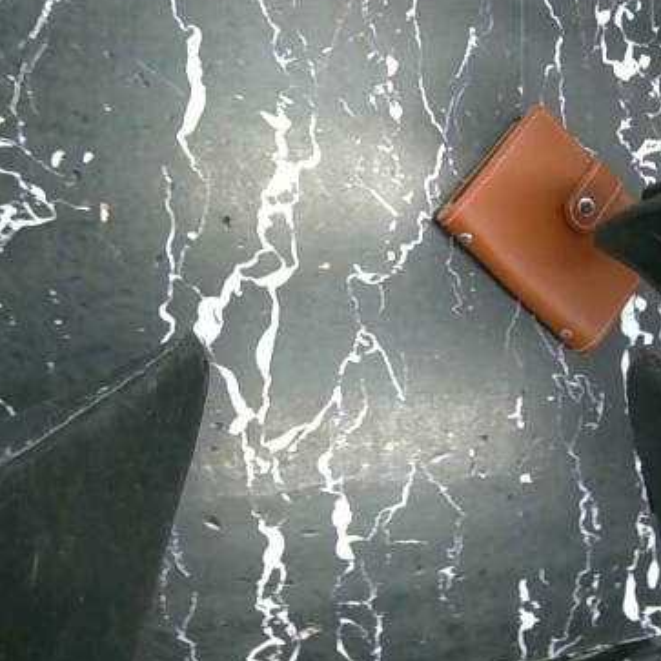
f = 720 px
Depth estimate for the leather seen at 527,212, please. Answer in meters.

0.351 m

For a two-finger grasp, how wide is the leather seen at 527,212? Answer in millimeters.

105 mm

